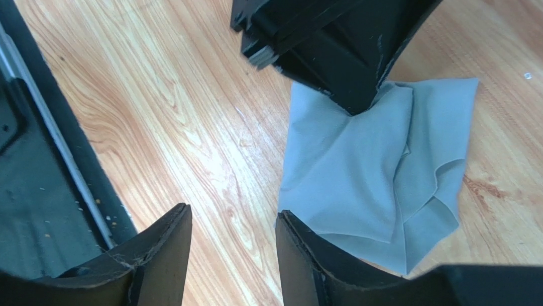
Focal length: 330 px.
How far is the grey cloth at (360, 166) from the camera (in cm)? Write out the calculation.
Real size ≈ 9.4 cm
Edges: (285, 158), (461, 179)
Size in the image = √((461 − 285)² + (179 − 158)²) = 177 px
Depth = focal length × real size ÷ size in the image = 330 × 9.4 ÷ 177 = 17.5 cm
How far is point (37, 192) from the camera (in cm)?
28.6
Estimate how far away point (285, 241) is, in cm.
11.8
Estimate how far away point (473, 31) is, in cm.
17.0
